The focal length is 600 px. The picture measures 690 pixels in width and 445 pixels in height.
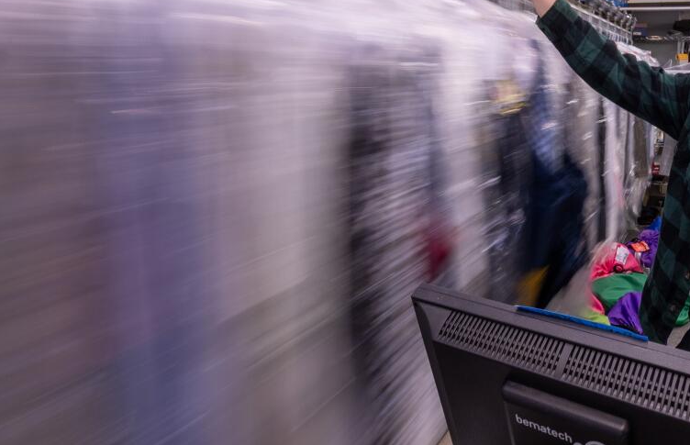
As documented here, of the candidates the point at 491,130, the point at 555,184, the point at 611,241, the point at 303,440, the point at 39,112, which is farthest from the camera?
the point at 611,241

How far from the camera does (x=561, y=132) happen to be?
1539 millimetres

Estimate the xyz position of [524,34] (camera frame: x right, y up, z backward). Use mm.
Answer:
(431, 451, -1335)

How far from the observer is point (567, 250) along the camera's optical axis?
1.63 meters

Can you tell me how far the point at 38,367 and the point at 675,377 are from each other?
1.76 ft

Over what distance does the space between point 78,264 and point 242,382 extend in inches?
9.1

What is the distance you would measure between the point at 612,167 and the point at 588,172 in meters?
0.38

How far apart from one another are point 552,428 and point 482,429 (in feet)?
0.42

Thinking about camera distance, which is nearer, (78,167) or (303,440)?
(78,167)

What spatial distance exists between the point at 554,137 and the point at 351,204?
35.4 inches

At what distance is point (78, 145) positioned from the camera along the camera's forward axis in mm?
517

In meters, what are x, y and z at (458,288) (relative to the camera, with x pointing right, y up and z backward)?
(0.22, -0.12, -1.12)

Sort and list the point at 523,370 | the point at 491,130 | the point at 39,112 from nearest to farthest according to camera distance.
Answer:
the point at 39,112 < the point at 523,370 < the point at 491,130

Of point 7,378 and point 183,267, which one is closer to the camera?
point 7,378

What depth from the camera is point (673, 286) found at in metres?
1.23

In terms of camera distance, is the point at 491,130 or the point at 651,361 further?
the point at 491,130

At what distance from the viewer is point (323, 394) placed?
819mm

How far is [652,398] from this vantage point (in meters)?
0.53

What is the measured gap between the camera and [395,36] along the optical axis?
86cm

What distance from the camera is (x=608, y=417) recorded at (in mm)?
548

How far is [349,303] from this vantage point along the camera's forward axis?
2.75 ft

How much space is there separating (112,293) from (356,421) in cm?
45

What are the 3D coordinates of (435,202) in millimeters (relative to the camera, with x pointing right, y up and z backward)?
(162, 37, -1027)
